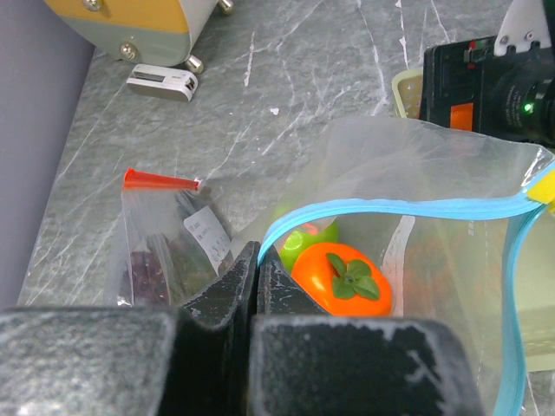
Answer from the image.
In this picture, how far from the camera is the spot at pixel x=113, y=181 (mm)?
Its depth is about 476 mm.
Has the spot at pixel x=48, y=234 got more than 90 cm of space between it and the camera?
Nope.
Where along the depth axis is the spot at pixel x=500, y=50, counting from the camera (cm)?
Roughly 25.8 cm from the viewpoint.
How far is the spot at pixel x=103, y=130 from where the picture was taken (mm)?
The spot at pixel x=103, y=130 sits about 512 mm away.
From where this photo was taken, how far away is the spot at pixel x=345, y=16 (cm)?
Maybe 50.9 cm.
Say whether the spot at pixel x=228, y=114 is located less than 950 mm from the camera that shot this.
Yep.
